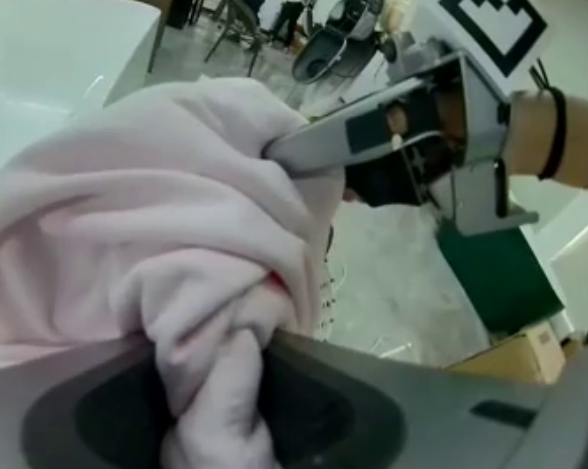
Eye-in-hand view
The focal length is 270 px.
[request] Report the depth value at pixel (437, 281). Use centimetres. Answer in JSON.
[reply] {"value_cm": 166.1}
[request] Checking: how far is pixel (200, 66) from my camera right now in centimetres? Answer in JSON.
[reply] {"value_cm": 186.9}
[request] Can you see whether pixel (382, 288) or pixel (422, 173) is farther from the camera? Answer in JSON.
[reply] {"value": "pixel (382, 288)"}
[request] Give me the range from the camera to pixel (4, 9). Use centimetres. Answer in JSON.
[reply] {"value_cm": 35.6}
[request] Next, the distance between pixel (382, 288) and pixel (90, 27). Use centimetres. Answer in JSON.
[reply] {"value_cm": 163.9}
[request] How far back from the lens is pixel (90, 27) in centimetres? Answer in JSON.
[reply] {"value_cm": 57.4}
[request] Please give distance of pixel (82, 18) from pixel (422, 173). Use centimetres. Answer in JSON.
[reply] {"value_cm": 112.4}
